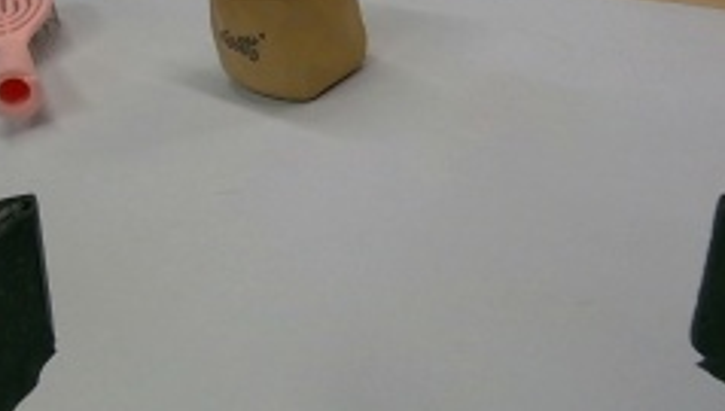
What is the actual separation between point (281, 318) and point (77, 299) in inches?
3.30

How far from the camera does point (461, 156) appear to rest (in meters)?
0.282

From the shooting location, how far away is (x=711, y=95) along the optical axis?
0.951 ft

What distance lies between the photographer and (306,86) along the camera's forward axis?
33.3 cm

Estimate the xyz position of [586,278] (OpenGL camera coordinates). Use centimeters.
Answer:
(7.1, -2.3, -21.9)

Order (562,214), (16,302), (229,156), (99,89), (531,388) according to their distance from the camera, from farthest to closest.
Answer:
(99,89)
(229,156)
(562,214)
(531,388)
(16,302)

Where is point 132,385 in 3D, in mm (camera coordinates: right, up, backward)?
(-74, -58, -210)

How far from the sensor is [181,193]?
0.292 meters

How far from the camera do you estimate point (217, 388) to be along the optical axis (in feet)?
0.669

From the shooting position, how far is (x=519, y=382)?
0.192m

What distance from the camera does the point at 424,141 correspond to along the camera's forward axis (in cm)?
29.6

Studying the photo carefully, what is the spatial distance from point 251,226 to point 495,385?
4.62 inches

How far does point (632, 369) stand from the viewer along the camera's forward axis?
0.190 meters

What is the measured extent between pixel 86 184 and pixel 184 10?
22.5 cm

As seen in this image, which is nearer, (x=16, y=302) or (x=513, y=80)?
(x=16, y=302)

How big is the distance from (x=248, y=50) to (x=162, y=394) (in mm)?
186

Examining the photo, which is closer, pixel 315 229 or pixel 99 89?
pixel 315 229

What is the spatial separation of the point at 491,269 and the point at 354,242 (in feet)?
0.169

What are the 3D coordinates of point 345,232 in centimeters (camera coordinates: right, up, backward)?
(-0.7, -1.0, -25.4)

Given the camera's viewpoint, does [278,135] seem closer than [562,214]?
No

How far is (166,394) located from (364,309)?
68 mm

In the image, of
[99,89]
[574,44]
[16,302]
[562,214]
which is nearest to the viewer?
[16,302]

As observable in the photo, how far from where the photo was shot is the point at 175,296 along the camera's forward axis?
0.239 meters
